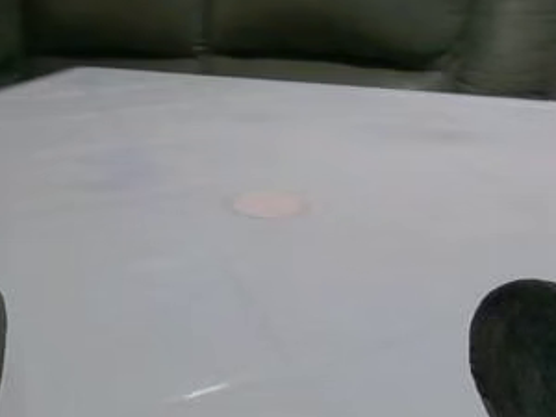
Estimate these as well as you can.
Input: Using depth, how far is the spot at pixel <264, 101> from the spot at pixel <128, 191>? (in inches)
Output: They're about 14.3 in apart.
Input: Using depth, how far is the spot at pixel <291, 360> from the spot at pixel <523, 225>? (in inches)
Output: They're about 8.1 in apart.
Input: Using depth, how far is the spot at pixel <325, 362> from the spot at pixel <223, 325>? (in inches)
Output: They're about 1.9 in apart.
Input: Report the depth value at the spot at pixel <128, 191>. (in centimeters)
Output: 47.5 cm from the camera.
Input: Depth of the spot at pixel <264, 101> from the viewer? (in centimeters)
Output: The camera is 81.6 cm from the spot at pixel <264, 101>.
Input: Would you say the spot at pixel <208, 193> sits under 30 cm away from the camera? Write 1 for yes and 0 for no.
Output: 0
